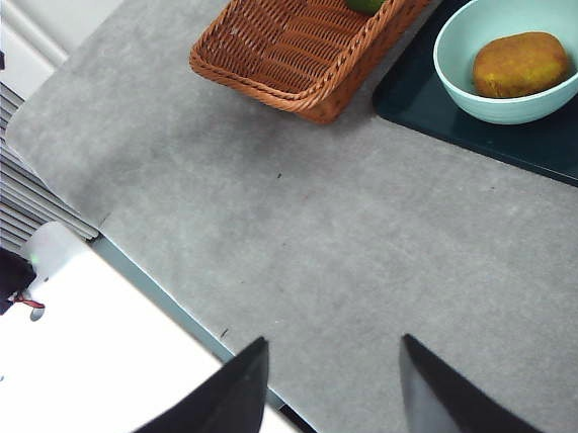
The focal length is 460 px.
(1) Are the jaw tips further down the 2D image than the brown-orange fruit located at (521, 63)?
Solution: Yes.
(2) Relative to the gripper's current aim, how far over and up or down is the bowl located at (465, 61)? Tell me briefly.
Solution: 112 millimeters right and 74 millimeters up to line up with the bowl located at (465, 61).
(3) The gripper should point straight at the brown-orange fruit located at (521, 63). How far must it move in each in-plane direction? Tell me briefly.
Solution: 140 millimeters right and 72 millimeters up, then it's aligned.
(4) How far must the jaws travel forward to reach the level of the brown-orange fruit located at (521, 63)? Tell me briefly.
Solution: Something like 261 millimeters.
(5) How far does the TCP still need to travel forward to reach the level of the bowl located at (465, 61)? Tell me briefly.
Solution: The bowl located at (465, 61): 311 millimeters.
